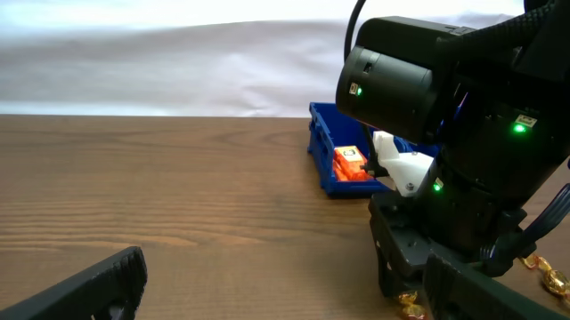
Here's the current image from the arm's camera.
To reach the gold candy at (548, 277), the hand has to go right.
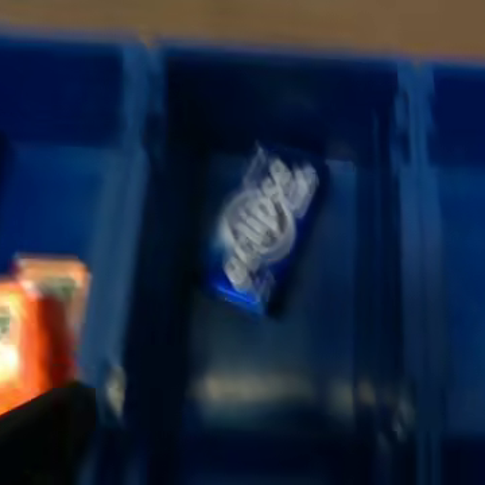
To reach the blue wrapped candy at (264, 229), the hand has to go left.
